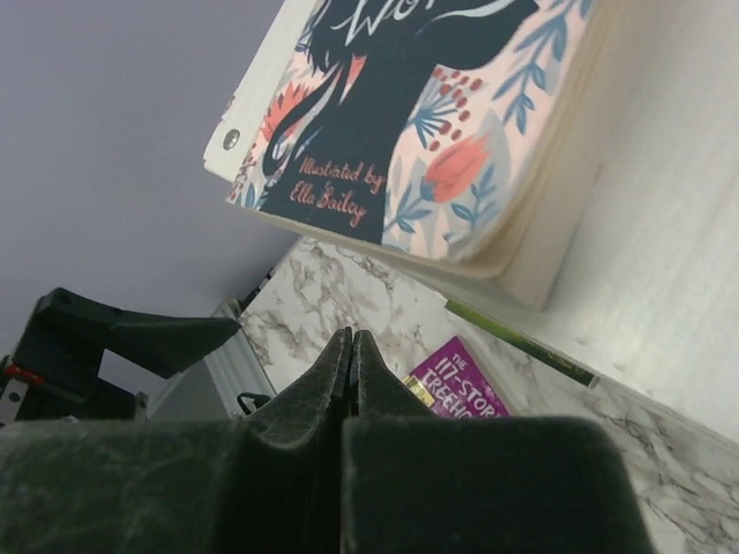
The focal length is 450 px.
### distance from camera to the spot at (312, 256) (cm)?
Roughly 67 cm

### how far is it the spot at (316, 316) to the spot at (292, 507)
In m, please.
Roughly 0.59 m

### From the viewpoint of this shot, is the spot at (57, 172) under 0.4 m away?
No

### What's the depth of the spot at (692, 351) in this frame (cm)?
Roughly 10 cm

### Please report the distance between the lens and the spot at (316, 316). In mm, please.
Roughly 637 mm

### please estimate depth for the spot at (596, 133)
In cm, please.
Roughly 13 cm

